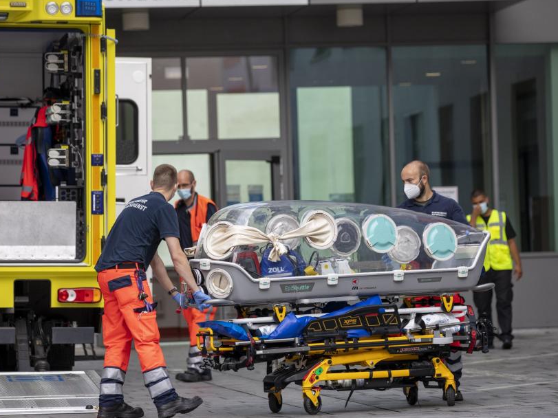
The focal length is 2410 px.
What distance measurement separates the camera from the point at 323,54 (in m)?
29.1

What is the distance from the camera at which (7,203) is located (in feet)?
59.1

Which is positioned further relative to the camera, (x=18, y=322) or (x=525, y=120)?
(x=525, y=120)

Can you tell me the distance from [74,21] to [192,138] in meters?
11.0

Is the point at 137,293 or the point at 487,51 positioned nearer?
the point at 137,293

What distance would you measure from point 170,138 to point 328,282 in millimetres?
13422

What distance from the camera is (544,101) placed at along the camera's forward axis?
29842 millimetres

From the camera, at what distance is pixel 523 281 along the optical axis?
94.9 ft

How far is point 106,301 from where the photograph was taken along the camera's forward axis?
15347 mm

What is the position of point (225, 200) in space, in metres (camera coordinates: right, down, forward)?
(-0.63, -0.10, 28.26)

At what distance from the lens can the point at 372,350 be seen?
15.6m

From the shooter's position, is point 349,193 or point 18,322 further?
point 349,193

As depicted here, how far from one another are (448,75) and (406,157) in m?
1.13

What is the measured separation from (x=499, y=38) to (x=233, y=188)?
3.77m

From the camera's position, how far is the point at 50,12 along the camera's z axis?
57.0ft

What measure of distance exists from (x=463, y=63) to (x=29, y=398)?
13958mm

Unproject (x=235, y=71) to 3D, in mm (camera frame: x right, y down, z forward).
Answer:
(-517, -1638, 28730)

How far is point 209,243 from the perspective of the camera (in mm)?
15280

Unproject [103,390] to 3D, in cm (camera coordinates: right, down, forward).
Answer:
(-111, 115, 1524)

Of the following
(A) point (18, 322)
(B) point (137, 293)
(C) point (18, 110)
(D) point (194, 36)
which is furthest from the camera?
(D) point (194, 36)

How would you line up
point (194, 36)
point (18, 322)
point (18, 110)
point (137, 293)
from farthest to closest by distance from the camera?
1. point (194, 36)
2. point (18, 110)
3. point (18, 322)
4. point (137, 293)

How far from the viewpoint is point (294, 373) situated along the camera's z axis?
15393mm

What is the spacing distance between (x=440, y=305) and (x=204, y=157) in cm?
1285
